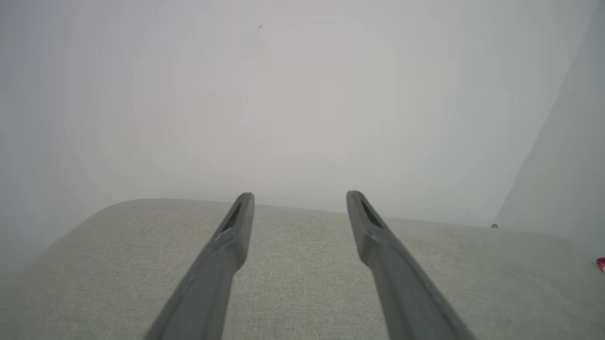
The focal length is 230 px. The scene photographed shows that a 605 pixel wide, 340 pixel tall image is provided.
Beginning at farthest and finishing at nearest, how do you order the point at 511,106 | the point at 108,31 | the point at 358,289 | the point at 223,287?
the point at 511,106, the point at 108,31, the point at 358,289, the point at 223,287

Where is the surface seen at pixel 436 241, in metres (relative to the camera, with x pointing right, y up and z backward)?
(0.244, -0.147, -0.418)

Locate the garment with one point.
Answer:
[601,264]

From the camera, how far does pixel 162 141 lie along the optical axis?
54.9 cm

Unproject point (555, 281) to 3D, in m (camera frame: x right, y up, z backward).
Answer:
(0.411, -0.198, -0.350)

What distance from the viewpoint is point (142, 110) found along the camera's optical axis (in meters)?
0.518

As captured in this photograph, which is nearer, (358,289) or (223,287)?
(223,287)

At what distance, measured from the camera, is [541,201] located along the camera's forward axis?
2.313ft

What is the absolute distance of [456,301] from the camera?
0.939ft

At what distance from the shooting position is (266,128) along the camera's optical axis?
22.02 inches

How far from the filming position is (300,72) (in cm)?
51.6

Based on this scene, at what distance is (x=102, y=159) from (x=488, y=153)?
1.015 meters

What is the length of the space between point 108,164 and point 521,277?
0.862 metres

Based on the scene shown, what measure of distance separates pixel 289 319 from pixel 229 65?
1.549 ft

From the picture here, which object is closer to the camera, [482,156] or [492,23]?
[492,23]

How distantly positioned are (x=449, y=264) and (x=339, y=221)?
186mm

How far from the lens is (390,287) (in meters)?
0.066

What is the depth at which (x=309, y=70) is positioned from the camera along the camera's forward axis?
20.26 inches
